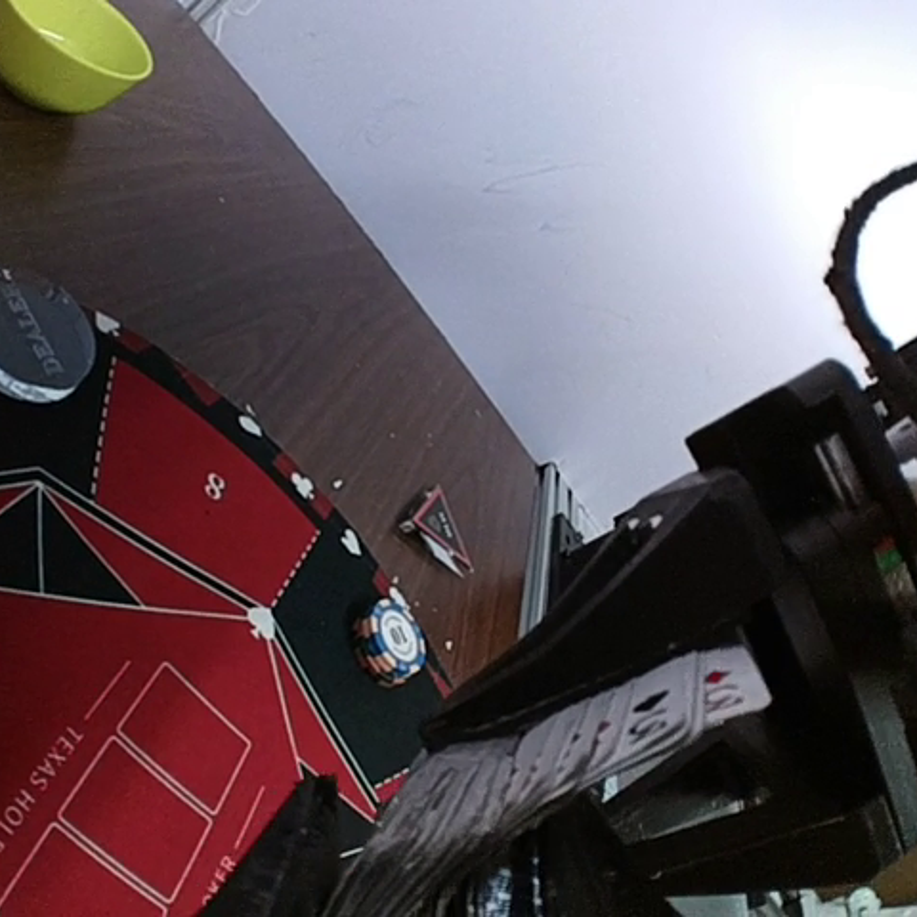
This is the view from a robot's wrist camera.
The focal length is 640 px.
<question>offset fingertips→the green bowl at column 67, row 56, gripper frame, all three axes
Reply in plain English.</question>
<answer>Looks like 19.3 cm left, 18.0 cm up and 24.7 cm forward.</answer>
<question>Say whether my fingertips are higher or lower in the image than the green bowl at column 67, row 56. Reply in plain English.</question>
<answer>In the image, the fingertips appear lower than the green bowl at column 67, row 56.</answer>
